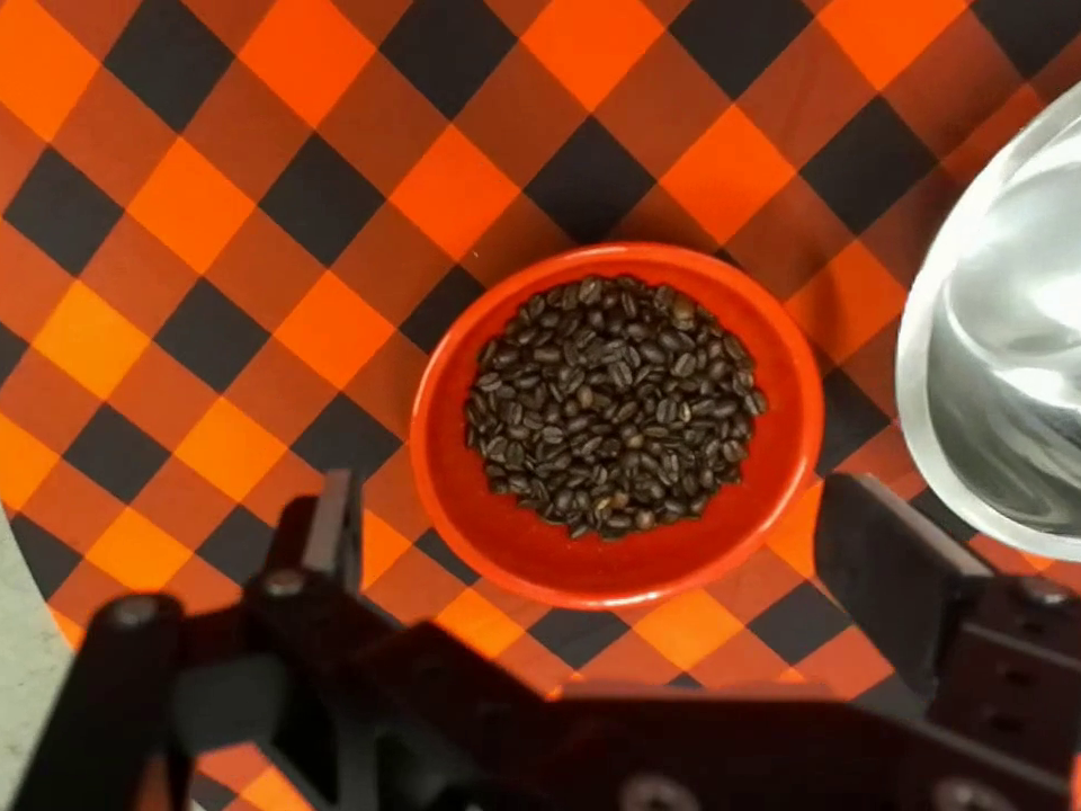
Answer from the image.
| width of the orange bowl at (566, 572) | 16.0 centimeters |
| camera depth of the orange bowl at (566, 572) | 36.8 centimeters |
